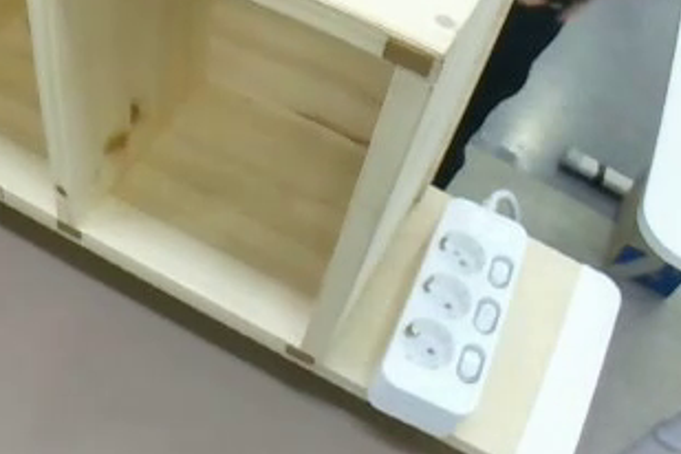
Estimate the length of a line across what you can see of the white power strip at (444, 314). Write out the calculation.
True size ~ 6.8 cm
Opposite edges: (407, 298), (496, 336)
Size in pixels = sqrt((496 - 407)**2 + (336 - 298)**2) = 97 px
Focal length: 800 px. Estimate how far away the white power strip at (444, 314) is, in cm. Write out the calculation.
Distance from the camera = focal length * true size / size in pixels = 800 * 6.8 / 97 = 56.1 cm
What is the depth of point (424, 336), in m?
0.530
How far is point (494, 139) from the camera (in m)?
2.101
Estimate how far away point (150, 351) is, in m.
0.594
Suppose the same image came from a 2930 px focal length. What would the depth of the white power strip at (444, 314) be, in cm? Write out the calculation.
Distance from the camera = focal length * true size / size in pixels = 2930 * 6.8 / 97 = 205.4 cm
